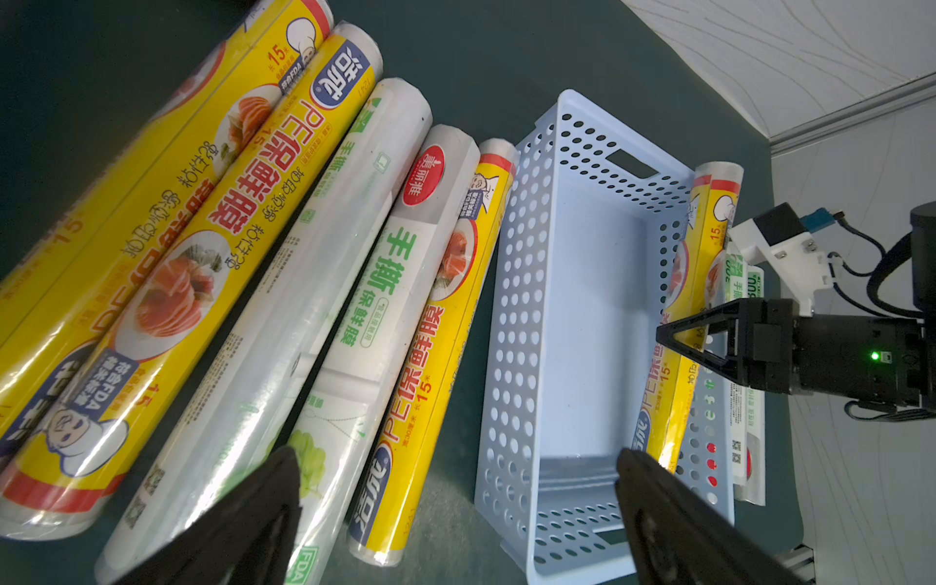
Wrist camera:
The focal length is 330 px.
### Does the yellow-labelled cylindrical plastic-wrap roll near (73, 461) sit on the left-hand side of the gripper in this picture?
Yes

### how far left or right do the fingers have to go to be in line with the slim white cylindrical plastic-wrap roll near (219, 443)
Tell me briefly.
About 122 millimeters left, I think.

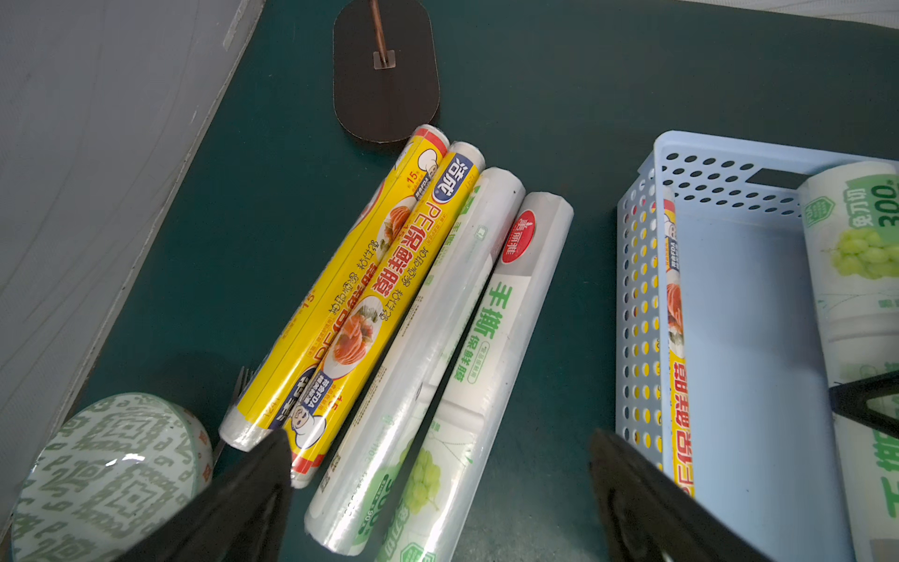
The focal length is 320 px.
### Does the basket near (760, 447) sit on the left-hand side of the gripper in this picture?
No

### how far left or right do the fingers have to go to be in line with the yellow-labelled cylindrical plastic-wrap roll near (269, 396)
Tell me briefly.
About 134 millimeters left, I think.

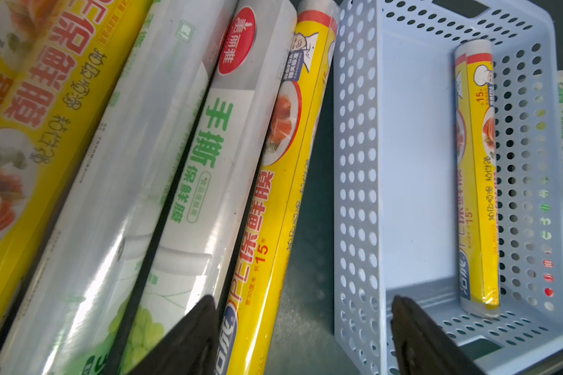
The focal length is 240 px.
### Does the yellow-labelled cylindrical plastic-wrap roll near (476, 138) sit on the left-hand side of the gripper in this picture?
No

### how far left or right do the fingers have to go to be in line with the basket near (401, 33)
Tell me briefly.
About 111 millimeters right, I think.

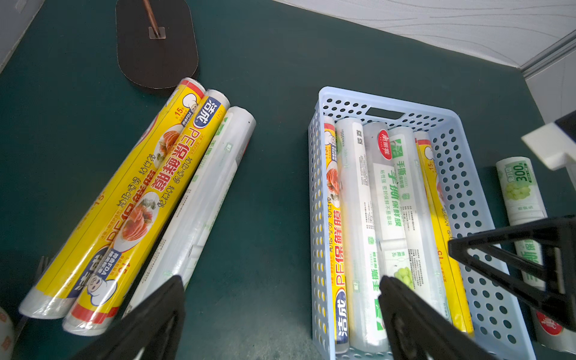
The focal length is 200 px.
### Does the slim white cylindrical plastic-wrap roll near (369, 340) sit on the left-hand side of the gripper in this picture?
No

### how far left or right do the fingers have to go to be in line with the basket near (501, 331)
Tell me briefly.
About 278 millimeters right, I think.

